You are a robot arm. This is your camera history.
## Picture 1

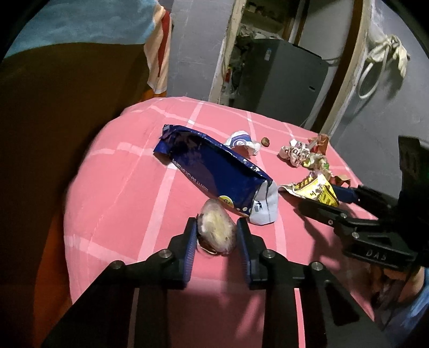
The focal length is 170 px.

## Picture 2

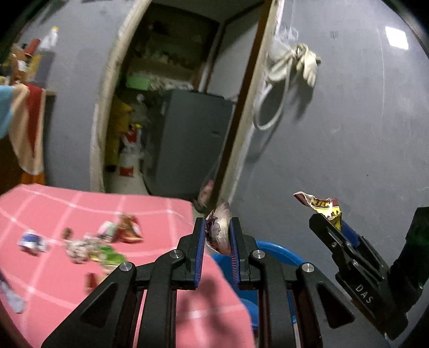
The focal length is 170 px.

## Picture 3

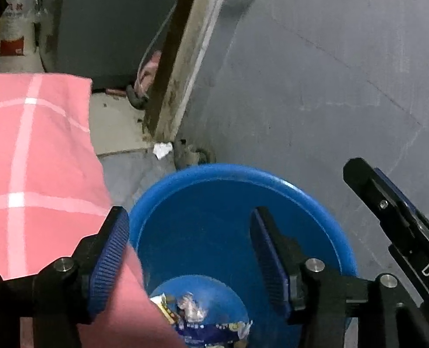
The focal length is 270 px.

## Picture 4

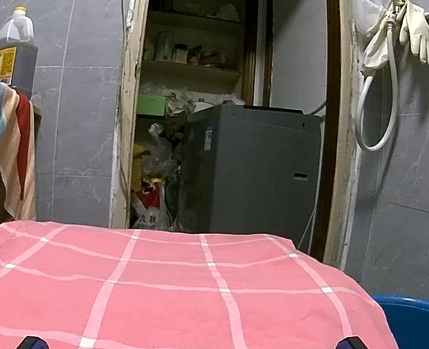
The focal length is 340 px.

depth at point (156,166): 75 inches
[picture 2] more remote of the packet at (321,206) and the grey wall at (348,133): the grey wall
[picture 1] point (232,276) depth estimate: 4 inches
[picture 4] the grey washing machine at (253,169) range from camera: 54 inches
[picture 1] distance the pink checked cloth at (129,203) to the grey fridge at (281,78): 46 inches
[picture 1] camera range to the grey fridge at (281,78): 35 inches
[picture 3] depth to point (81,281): 3 inches
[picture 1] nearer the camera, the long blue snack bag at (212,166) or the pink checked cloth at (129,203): the pink checked cloth
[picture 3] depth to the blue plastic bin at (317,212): 14 inches
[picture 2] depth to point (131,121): 56 inches
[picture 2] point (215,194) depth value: 41 inches
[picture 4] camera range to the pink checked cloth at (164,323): 9 inches
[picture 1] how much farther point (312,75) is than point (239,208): 29 inches
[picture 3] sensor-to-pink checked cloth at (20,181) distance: 5 inches
